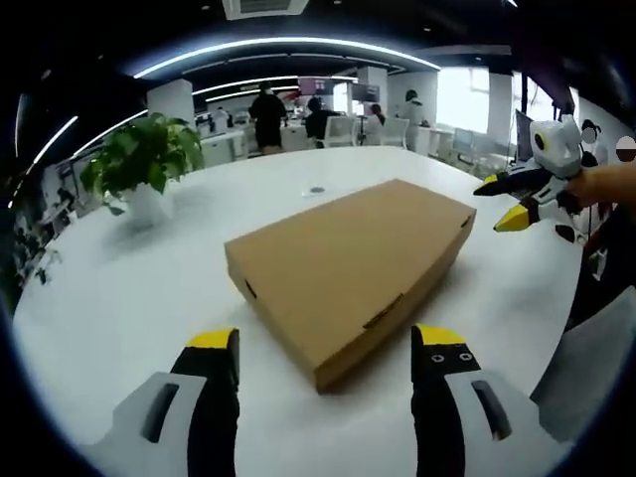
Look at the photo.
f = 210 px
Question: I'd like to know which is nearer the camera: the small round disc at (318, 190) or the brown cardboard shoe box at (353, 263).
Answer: Looks like the brown cardboard shoe box.

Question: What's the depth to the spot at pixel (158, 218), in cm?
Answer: The depth is 43.4 cm.

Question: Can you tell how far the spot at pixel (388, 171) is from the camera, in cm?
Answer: 69.8 cm or so.

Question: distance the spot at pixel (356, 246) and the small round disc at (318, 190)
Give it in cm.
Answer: approx 38.5 cm

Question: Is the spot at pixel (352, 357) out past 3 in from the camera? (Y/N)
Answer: Y

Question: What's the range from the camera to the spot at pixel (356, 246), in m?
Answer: 0.187 m or so.

